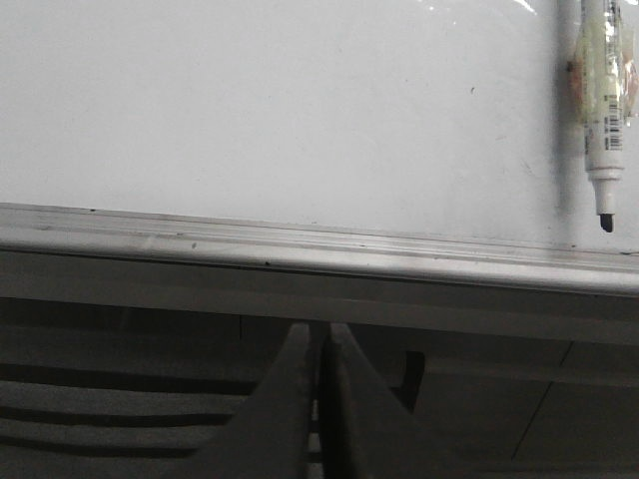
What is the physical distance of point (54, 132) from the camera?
231 millimetres

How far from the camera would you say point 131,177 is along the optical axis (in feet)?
0.755

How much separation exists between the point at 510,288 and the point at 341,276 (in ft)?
0.252

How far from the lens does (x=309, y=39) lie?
0.755 feet

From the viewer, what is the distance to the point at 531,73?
0.751ft

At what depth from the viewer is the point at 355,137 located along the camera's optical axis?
0.752ft

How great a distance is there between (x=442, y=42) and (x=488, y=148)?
0.175 feet

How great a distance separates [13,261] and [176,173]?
8.1 cm

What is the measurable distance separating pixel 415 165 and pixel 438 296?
6.2cm

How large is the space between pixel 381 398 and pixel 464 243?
0.518ft

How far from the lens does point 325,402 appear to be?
0.323 feet

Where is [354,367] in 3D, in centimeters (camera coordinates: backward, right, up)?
(-9.1, 0.6, -2.7)

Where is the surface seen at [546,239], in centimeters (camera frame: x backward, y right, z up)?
(-22.8, 10.4, -0.9)

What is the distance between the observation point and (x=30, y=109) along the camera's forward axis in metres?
0.231

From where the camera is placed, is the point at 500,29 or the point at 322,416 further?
the point at 500,29

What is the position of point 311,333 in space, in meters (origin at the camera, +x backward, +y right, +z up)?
(-0.105, -0.002, -0.024)

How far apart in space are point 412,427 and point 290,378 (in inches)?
0.90

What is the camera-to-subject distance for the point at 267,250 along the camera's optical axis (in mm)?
226

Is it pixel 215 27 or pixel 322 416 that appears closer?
pixel 322 416

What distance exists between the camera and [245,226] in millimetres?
229
